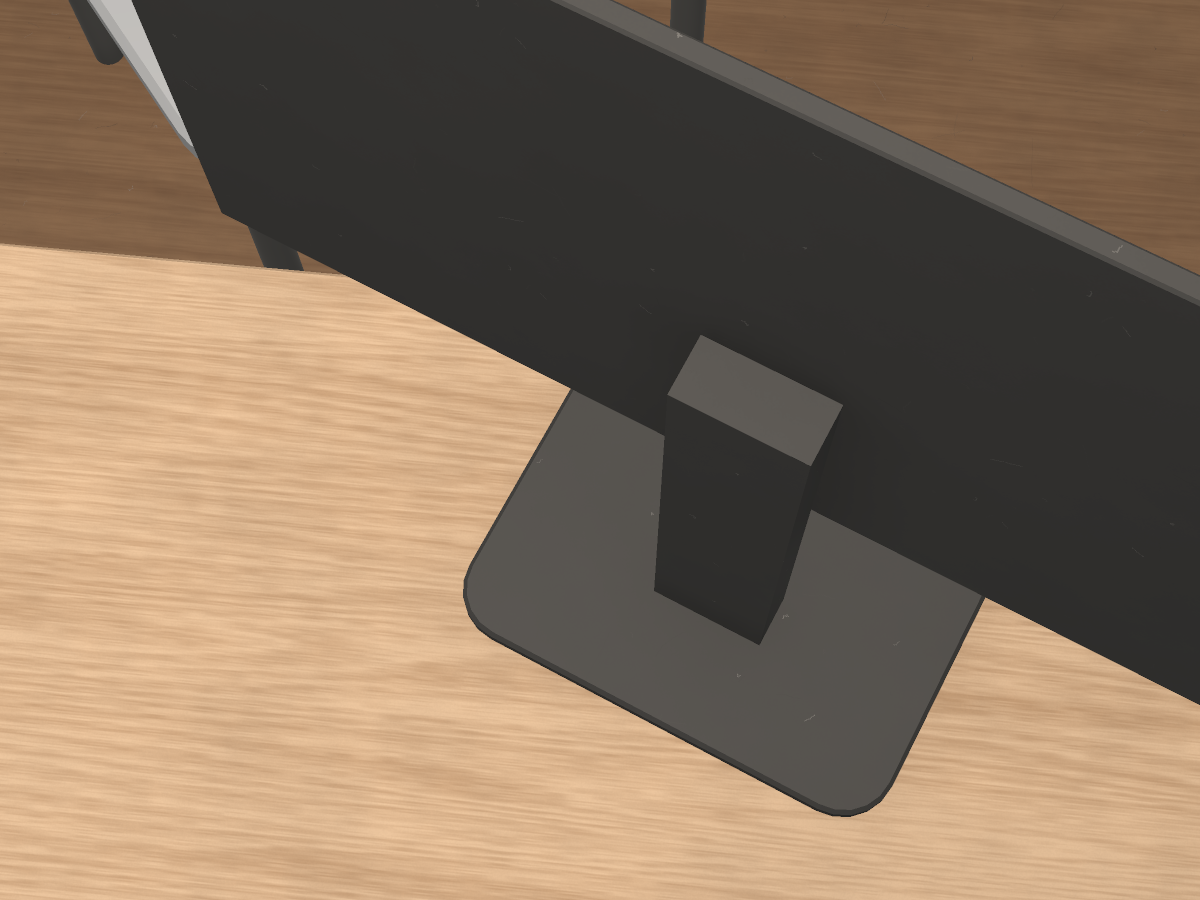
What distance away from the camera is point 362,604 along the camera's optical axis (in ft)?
3.235

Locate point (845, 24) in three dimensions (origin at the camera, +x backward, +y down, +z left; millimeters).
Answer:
(-1947, -395, -228)

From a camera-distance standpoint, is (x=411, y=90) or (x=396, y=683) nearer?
(x=411, y=90)

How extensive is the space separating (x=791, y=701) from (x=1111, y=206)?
105.4 centimetres

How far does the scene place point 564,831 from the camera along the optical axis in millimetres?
952

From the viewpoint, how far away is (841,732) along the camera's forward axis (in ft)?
3.134

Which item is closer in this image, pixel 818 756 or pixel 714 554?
pixel 714 554

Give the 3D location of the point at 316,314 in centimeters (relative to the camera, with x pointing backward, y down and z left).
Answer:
(-103.2, -6.7, 14.0)

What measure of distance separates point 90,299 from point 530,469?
23.8cm

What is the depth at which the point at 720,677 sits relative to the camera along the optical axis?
3.161 ft

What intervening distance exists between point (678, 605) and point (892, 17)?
1.109m

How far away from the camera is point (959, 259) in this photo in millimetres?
581

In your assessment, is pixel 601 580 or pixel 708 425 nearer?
pixel 708 425

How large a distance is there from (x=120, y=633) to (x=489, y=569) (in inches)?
6.92

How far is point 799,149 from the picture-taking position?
1.873ft

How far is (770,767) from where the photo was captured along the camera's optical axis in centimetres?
95.0

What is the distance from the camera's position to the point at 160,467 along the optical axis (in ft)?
3.307
